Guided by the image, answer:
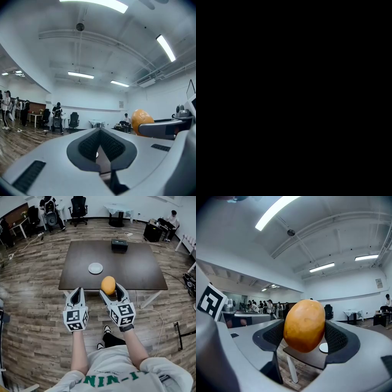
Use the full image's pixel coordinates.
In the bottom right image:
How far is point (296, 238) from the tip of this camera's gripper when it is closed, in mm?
2615

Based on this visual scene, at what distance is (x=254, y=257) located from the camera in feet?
6.240

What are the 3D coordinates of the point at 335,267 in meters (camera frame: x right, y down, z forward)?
(2.508, -1.674, 2.845)

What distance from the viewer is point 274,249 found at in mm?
2278

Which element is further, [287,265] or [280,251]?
[287,265]

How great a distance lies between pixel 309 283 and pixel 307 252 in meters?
2.542

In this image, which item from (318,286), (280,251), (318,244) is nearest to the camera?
(318,244)

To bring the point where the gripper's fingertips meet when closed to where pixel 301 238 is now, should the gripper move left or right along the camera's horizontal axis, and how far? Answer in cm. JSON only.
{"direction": "right", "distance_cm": 16.2}

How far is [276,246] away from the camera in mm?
2094

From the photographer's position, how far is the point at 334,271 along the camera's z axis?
115.74 inches

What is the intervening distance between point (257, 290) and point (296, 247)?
6.894 meters

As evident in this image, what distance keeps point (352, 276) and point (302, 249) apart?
10.973 feet

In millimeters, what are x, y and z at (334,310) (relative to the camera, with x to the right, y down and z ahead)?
(2509, 1042, 3064)

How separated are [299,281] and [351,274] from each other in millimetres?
3598

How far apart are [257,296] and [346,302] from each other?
8846mm

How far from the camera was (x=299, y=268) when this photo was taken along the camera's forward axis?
3567 mm

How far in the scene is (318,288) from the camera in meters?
3.926

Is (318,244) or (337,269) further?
(337,269)

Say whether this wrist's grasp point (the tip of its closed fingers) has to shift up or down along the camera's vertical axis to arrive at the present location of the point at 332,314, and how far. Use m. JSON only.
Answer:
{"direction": "down", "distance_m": 1.211}

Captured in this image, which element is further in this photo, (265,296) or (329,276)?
(265,296)

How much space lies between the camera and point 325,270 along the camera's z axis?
10.635 ft

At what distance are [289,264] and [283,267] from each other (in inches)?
18.15

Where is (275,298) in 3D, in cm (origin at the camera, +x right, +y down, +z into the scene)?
(-230.4, 60.5, 736.2)

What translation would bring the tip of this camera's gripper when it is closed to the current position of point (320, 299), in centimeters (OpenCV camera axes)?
(179.9, 35.1, 365.5)

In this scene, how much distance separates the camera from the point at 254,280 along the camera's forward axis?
5435 millimetres

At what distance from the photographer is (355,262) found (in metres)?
1.967

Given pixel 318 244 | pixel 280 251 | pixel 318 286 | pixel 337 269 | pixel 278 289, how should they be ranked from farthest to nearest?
pixel 278 289
pixel 318 286
pixel 337 269
pixel 280 251
pixel 318 244
